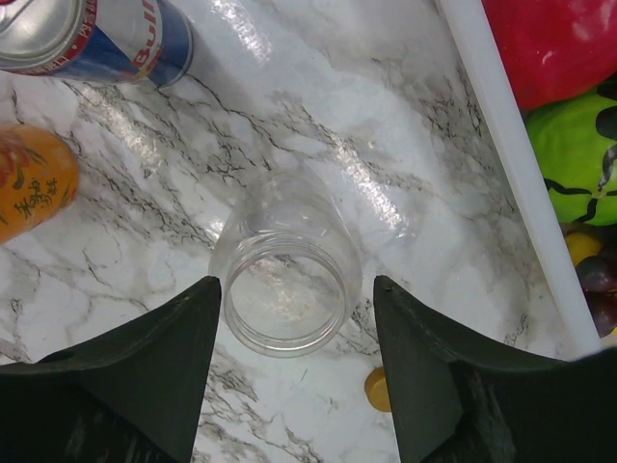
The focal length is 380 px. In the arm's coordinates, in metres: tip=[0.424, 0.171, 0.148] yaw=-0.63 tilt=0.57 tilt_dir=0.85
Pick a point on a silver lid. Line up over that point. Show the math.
Silver lid: pixel (37, 28)
Going straight down, the gripper lands at: (291, 208)
Gap right in the picture ~ -0.075 m
Gap up in the picture ~ 0.090 m
Picture right, in the arm's axes = (cos(yaw), sin(yaw)) = (cos(-0.63), sin(-0.63)) = (0.808, -0.589)
Picture up, in the arm's axes = (-sin(yaw), cos(yaw)) = (0.589, 0.808)
Move = gap right * picture right + gap up * picture up = -0.075 * (0.808, -0.589) + 0.090 * (0.589, 0.808) = (-0.008, 0.117) m
Goal = tip + move = (0.424, 0.171) + (-0.008, 0.117) = (0.416, 0.288) m
Distance to move = sqrt((-0.008)**2 + 0.117**2) = 0.117 m
Lined up to begin with (within 0.02 m)? 0.117 >= 0.02, so no
